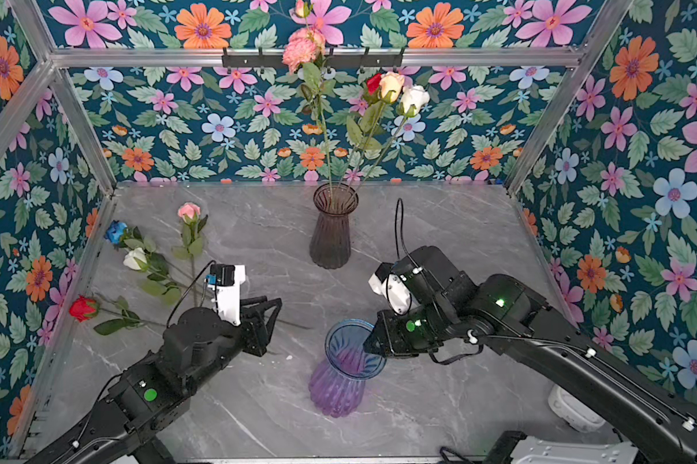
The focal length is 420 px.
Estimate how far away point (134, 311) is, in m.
0.971
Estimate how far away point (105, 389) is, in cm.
52.3
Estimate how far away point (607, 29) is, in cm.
88.4
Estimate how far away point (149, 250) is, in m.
1.050
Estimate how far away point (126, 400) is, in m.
0.533
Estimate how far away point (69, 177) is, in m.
1.071
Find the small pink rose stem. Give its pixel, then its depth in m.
(192, 247), 1.066 m
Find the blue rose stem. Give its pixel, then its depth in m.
(117, 233), 1.058 m
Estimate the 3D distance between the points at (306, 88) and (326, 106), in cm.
24.2
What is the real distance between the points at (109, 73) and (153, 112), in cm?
13.4
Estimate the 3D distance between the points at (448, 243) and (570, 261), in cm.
28.1
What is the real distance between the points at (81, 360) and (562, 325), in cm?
88.8
